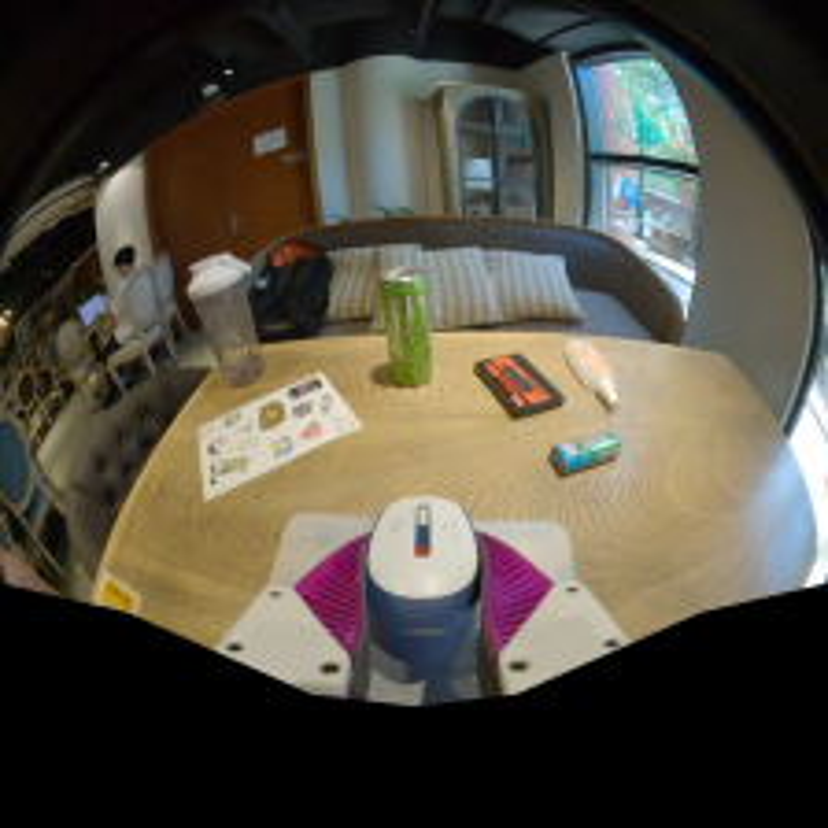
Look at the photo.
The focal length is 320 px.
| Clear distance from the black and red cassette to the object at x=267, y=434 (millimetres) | 167 |
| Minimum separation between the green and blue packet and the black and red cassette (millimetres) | 68 |
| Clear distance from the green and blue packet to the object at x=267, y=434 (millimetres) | 223 |
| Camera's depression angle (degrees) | 41 |
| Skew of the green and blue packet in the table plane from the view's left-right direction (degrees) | 10 |
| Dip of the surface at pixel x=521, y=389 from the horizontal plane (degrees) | 1 |
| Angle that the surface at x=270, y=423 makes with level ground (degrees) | 0 |
